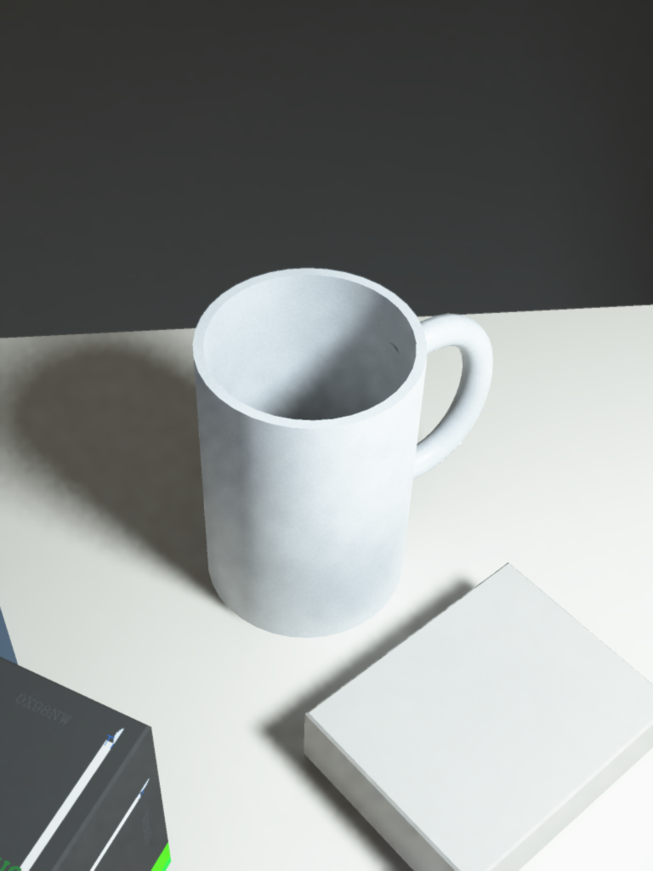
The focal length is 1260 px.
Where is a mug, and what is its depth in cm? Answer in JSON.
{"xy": [326, 480], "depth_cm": 34.7}
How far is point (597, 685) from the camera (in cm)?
36.6
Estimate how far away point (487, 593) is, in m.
0.39
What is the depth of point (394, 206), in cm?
162.5
